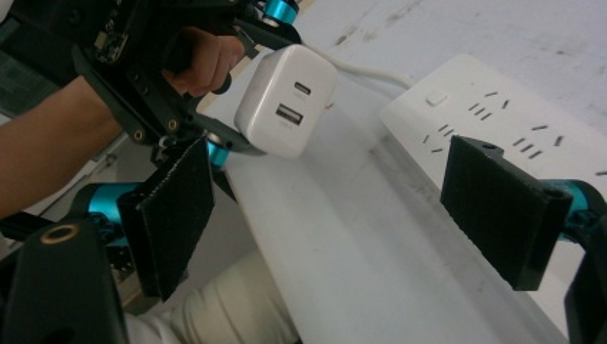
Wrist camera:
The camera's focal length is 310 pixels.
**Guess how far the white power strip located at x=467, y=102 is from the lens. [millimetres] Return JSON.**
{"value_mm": 223}

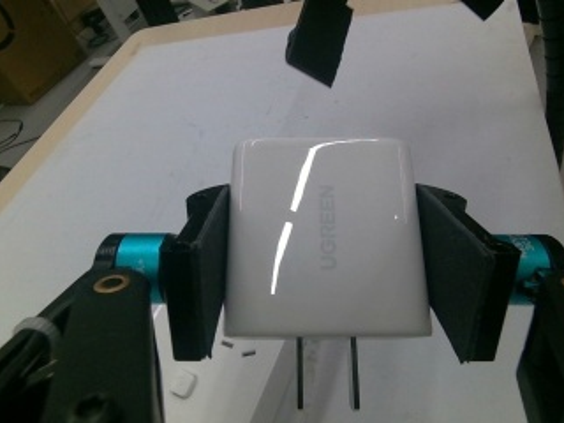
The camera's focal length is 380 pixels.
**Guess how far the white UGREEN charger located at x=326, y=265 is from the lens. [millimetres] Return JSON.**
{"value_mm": 97}

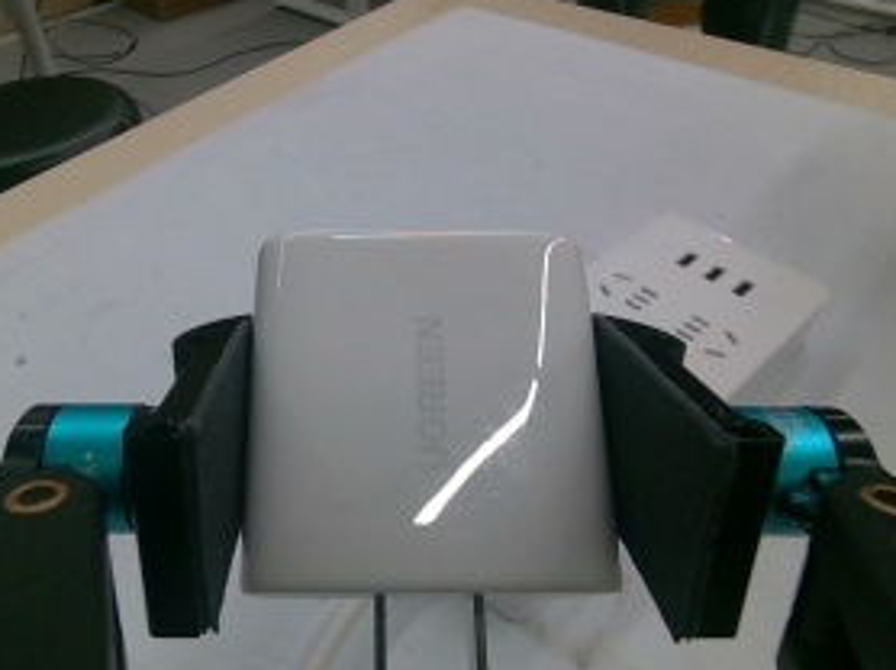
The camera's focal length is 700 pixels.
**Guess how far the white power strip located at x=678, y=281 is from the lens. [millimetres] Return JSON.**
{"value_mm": 323}

